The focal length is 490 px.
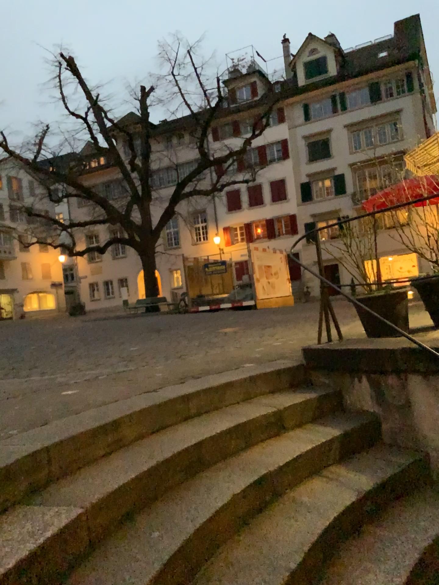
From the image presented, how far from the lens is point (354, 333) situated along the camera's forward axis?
12.5 feet

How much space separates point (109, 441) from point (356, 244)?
2626mm

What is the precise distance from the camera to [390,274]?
3.90 meters

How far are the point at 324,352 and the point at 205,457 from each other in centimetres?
123

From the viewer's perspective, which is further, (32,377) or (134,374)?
(32,377)

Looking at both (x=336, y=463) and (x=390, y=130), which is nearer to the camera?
(x=336, y=463)

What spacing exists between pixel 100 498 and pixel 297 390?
75.9 inches

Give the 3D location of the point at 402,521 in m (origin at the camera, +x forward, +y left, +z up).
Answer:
(2.46, -0.93, -1.18)

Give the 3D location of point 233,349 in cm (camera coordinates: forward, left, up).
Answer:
(473, -14, -62)

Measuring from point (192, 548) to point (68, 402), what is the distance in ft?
4.71

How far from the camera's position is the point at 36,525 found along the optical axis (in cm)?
160

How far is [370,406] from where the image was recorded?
3225 mm

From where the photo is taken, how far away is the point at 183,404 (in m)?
2.94

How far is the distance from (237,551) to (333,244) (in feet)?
9.46

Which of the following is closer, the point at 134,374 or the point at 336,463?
the point at 336,463

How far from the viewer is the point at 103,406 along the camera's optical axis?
274 cm

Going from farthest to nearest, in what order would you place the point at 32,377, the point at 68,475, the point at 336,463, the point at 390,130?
the point at 32,377 > the point at 390,130 > the point at 336,463 > the point at 68,475

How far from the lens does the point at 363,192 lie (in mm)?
4102

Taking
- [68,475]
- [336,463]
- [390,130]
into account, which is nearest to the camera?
[68,475]

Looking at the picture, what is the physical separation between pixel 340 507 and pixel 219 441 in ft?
2.27

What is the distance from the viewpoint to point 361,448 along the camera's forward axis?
10.1 ft

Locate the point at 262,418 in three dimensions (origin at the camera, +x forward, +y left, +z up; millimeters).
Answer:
(2961, -270, -801)

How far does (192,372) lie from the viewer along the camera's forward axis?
3.84m
